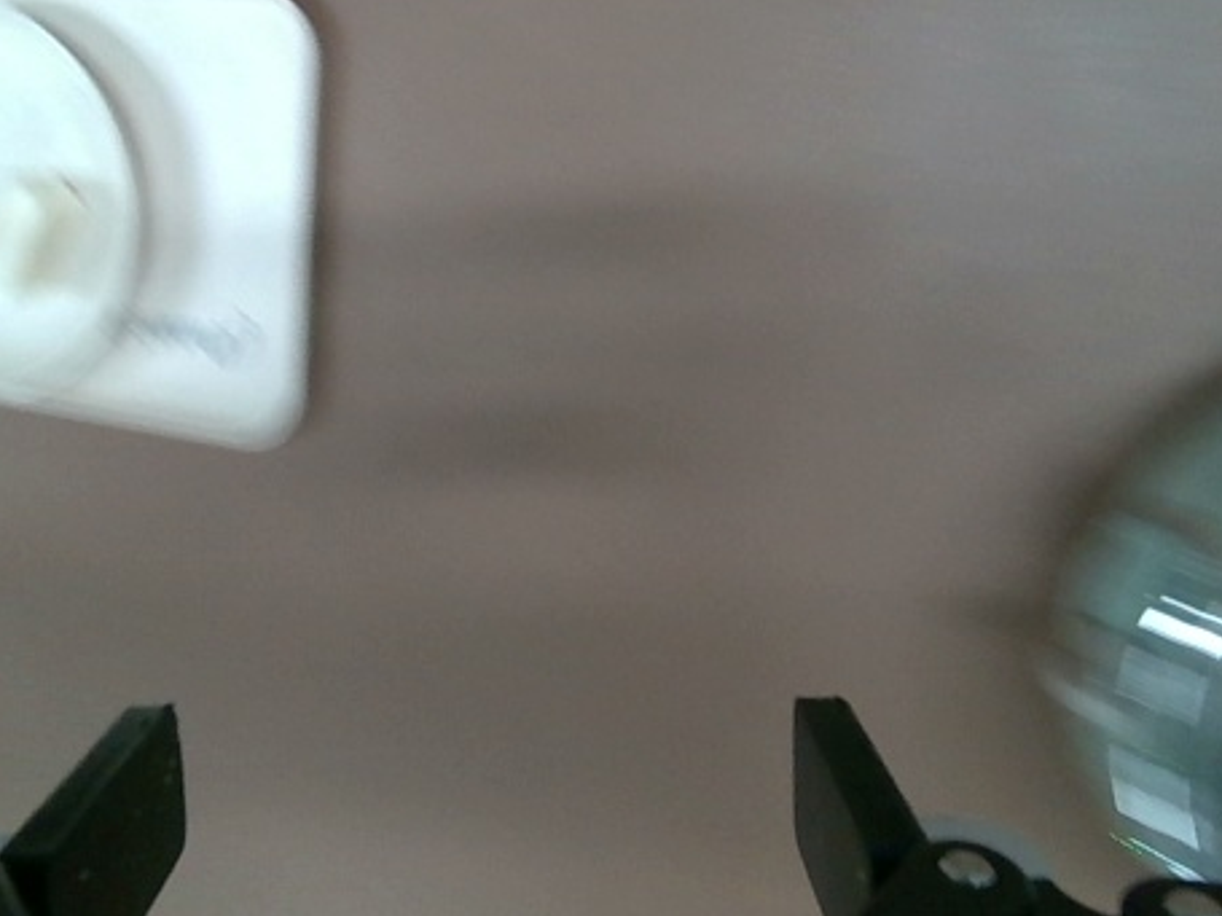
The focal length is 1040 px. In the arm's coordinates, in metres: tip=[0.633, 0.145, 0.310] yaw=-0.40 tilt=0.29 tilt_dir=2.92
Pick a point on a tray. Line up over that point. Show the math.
Tray: at (240, 269)
Where the gripper would land: (725, 362)
Error right in the image ~ -0.235 m
Error up in the image ~ 0.036 m
Image right, in the arm's axes = (cos(yaw), sin(yaw)) = (cos(-0.40), sin(-0.40)) = (0.921, -0.389)
Image up, in the arm's axes = (-sin(yaw), cos(yaw)) = (0.389, 0.921)
Move = error right * image right + error up * image up = -0.235 * (0.921, -0.389) + 0.036 * (0.389, 0.921) = (-0.202, 0.125) m
New position = tip + move = (0.633, 0.145) + (-0.202, 0.125) = (0.431, 0.270) m
Length of the move = sqrt((-0.202)**2 + 0.125**2) = 0.238 m
Already lined up (within 0.02 m)? 0.238 >= 0.02, so no
